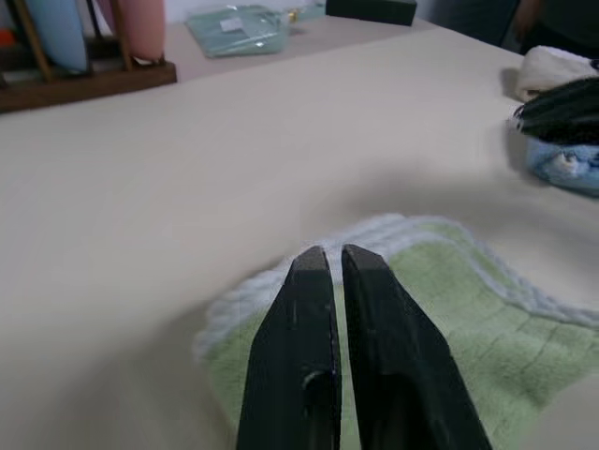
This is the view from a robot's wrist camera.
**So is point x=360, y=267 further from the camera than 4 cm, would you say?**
yes

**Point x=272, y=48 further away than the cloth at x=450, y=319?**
yes

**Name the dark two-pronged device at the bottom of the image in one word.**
gripper

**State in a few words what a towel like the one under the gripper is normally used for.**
drying or wiping things

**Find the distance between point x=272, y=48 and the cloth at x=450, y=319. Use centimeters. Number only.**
44.3

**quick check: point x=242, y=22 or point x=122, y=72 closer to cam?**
point x=122, y=72

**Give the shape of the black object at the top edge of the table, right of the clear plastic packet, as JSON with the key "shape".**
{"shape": "rectangular"}

